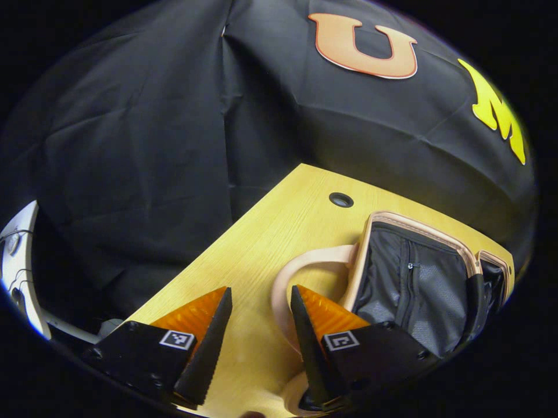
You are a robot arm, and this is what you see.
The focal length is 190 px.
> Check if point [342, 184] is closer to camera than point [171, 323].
no
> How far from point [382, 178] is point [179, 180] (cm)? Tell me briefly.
About 49.6 cm, straight-line.
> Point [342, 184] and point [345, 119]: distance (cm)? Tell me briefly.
Just about 17.3 cm.
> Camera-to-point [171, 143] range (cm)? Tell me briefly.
Roughly 32.8 cm.
